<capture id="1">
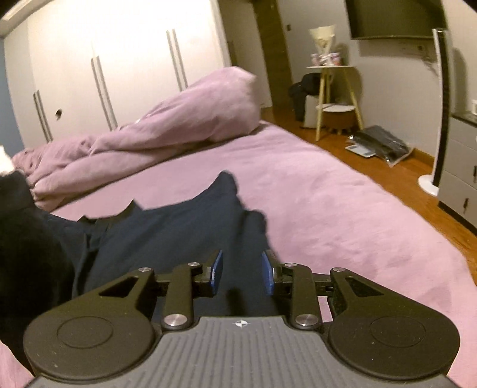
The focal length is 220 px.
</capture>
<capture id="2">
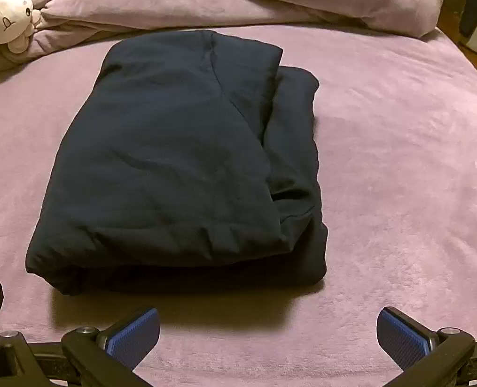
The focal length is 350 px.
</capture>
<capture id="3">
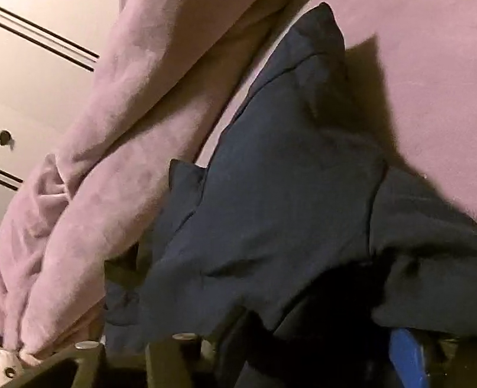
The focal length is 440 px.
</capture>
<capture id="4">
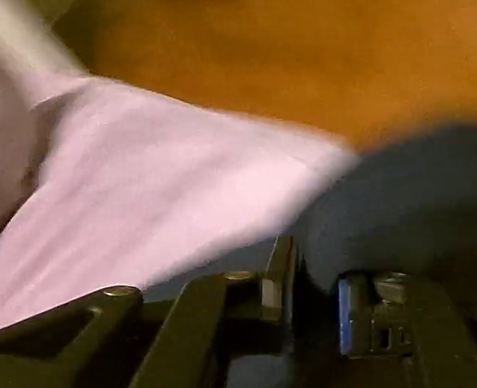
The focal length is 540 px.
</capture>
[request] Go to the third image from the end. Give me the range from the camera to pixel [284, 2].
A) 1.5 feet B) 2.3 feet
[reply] B
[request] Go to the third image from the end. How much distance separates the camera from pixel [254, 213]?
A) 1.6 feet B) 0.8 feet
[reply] B
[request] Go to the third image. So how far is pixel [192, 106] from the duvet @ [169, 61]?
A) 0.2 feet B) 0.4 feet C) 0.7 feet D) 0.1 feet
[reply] A
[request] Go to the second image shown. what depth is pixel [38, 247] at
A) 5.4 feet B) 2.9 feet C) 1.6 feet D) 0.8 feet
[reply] D
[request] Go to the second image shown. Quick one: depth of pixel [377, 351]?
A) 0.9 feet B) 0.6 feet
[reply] A
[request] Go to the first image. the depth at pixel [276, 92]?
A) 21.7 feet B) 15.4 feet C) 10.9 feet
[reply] C
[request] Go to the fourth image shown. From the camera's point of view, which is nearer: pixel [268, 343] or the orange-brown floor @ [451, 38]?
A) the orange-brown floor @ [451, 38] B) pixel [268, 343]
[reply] B
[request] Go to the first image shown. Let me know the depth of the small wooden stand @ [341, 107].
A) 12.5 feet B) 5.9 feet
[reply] B
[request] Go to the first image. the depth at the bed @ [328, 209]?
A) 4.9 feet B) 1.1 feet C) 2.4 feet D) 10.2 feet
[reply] B
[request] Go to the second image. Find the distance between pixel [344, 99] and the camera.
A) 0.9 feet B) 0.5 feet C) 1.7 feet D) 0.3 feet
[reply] C
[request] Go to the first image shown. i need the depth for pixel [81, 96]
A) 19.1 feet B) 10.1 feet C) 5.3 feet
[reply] C
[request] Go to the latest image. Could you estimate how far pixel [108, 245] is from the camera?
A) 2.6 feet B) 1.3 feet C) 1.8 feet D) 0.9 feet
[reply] B
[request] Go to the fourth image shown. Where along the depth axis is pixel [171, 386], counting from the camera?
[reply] 0.2 feet
